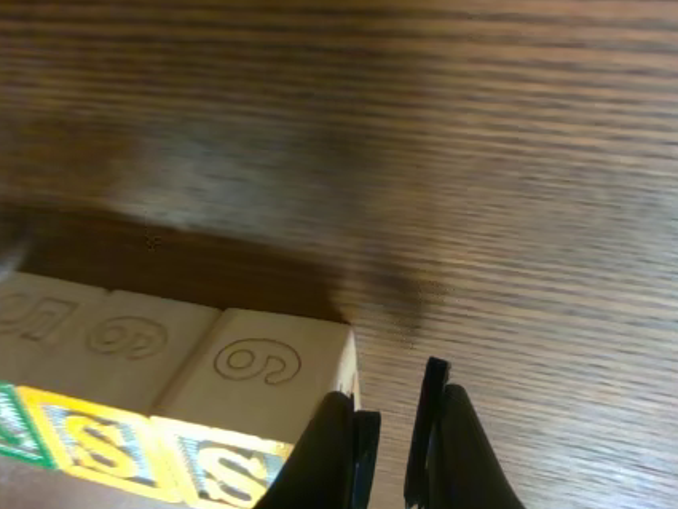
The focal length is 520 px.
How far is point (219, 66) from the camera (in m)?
0.09
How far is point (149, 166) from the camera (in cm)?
10.6
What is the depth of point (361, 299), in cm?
11.0
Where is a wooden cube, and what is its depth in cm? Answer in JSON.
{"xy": [275, 359], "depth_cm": 10.5}
